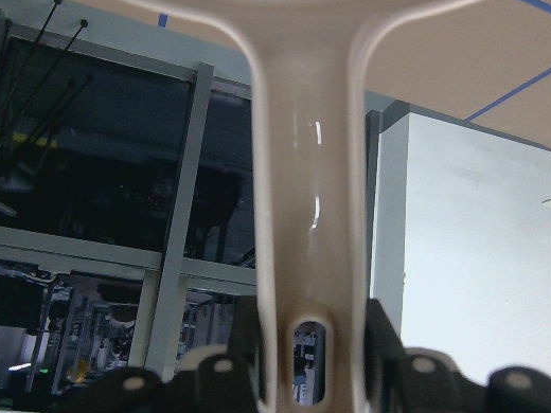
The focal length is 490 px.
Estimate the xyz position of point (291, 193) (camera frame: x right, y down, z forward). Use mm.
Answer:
(5, -4, 146)

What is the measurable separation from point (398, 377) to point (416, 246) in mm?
1406

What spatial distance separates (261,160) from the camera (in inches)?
5.79

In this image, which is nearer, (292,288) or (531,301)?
(292,288)

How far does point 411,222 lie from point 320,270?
4.536ft

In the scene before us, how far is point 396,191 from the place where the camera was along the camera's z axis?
1.552 m

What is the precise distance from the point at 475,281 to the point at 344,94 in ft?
4.770

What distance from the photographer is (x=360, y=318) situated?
0.467 ft

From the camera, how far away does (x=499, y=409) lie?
0.102 metres

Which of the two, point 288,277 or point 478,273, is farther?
point 478,273

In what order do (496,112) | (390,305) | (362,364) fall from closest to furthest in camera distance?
(362,364), (496,112), (390,305)

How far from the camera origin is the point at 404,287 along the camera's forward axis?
1.396 m

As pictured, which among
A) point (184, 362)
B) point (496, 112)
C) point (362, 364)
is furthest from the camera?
point (496, 112)

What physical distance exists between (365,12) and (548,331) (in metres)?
1.600

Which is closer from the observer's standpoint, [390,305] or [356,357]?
[356,357]

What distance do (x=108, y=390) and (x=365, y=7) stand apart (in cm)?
12.6

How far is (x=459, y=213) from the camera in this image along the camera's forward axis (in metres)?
1.511

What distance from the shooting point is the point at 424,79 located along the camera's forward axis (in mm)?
618

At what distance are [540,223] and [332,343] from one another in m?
1.643

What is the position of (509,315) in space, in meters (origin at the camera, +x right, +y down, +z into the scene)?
(0.692, 0.322, 1.454)

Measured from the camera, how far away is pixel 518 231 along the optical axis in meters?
1.537

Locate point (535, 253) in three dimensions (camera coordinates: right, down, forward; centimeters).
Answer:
(80.9, 14.7, 152.8)

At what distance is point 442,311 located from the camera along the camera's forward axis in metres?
1.405
